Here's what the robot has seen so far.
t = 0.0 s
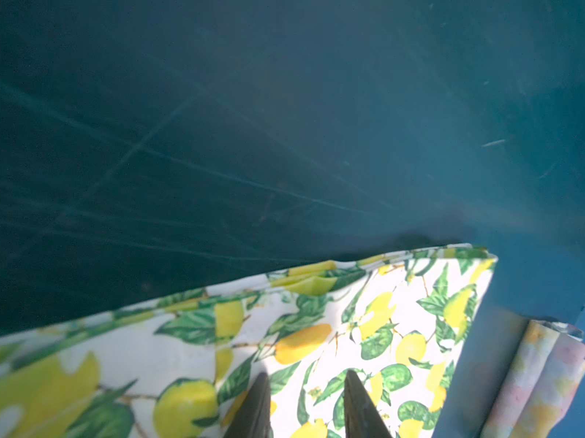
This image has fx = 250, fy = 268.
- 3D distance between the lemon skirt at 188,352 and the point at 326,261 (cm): 5.3
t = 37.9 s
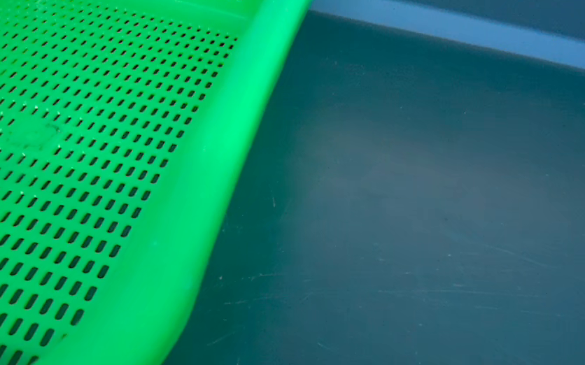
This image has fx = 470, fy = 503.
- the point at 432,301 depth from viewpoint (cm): 20.7
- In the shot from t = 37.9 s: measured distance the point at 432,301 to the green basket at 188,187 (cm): 14.7
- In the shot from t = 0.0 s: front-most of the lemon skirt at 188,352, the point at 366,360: lemon skirt at 188,352
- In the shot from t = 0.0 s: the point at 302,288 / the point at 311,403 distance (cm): 5.0
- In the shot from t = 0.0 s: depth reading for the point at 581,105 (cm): 17.7
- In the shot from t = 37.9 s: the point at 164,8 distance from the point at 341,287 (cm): 23.2
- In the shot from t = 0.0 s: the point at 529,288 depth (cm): 22.4
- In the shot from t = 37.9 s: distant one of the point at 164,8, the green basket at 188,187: point at 164,8
